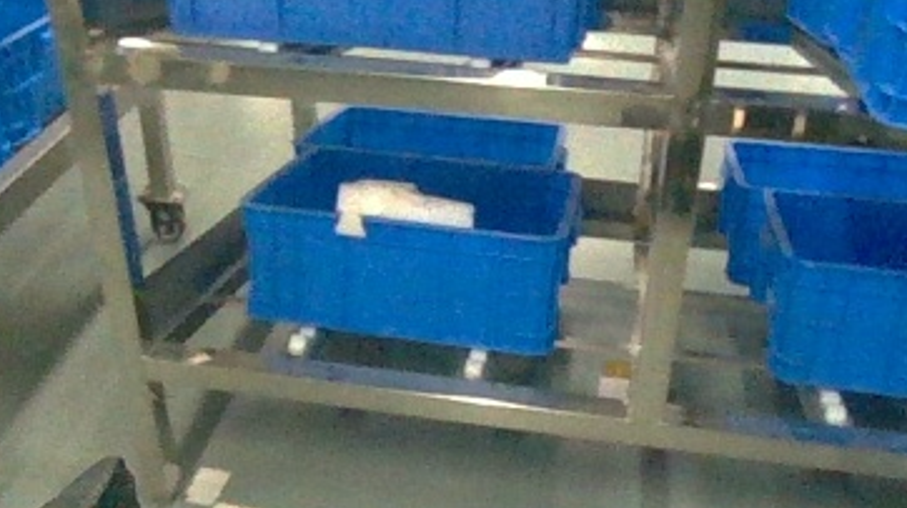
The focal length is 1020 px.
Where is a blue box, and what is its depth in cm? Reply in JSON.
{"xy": [477, 286], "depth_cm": 127.4}
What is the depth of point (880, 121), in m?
0.876
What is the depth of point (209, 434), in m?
1.558
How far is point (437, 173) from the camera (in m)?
1.528
